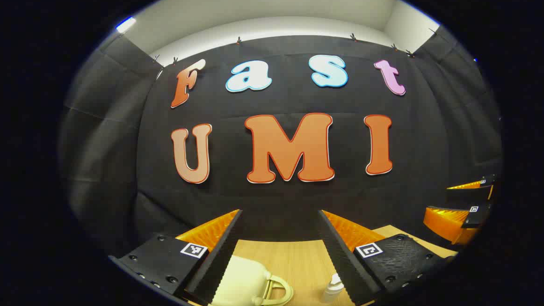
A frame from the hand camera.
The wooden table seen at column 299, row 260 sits 491 mm from the camera.
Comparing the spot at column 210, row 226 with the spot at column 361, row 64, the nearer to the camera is the spot at column 210, row 226.
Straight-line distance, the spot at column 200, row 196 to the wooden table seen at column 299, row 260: 586 mm.
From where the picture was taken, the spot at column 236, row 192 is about 650 mm away.
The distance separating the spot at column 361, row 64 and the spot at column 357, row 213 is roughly 908 mm.
